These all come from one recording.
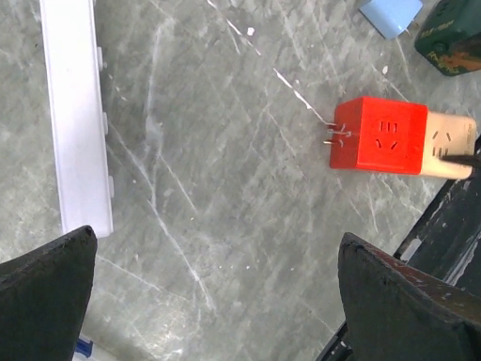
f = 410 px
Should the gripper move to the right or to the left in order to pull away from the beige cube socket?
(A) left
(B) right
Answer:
A
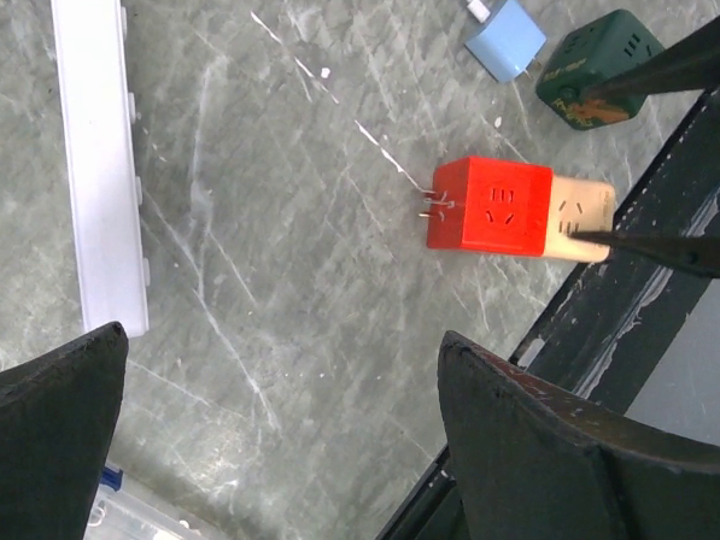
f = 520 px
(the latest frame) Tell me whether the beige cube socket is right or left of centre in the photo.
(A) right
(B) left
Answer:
A
